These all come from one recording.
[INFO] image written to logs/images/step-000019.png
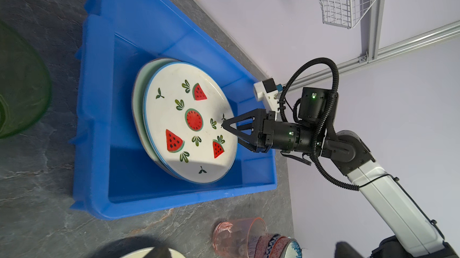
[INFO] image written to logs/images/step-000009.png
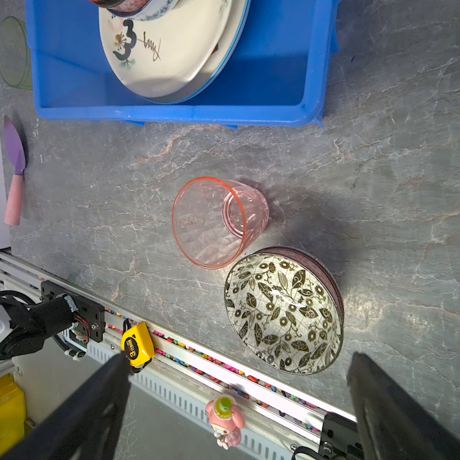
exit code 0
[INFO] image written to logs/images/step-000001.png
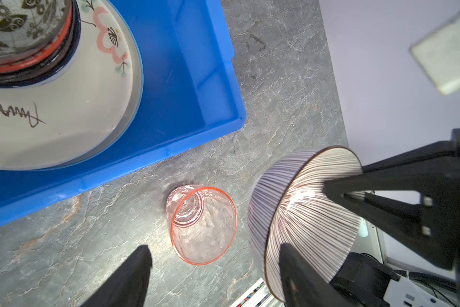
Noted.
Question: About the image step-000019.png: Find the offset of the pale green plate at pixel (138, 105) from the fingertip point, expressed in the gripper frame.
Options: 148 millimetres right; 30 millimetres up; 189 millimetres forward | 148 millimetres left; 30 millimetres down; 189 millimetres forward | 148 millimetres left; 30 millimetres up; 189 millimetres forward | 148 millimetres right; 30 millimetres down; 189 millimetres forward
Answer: 148 millimetres left; 30 millimetres up; 189 millimetres forward

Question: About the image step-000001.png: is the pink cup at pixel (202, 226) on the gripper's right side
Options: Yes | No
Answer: No

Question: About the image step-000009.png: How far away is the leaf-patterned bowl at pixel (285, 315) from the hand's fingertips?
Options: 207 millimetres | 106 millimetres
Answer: 207 millimetres

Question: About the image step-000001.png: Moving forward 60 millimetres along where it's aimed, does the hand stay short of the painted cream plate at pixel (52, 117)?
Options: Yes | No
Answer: Yes

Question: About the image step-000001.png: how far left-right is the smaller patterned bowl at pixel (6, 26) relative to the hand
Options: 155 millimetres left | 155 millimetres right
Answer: 155 millimetres left

